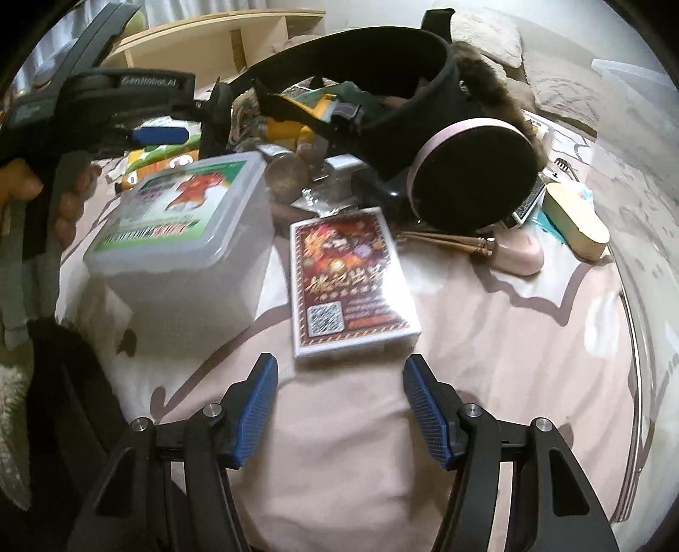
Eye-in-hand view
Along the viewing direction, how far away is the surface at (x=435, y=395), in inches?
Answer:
About 3.3 in.
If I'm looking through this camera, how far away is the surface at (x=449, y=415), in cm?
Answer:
About 7.2 cm.
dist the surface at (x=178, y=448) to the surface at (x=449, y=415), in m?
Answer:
About 0.084 m.
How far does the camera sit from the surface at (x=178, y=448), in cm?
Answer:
About 5.6 cm.
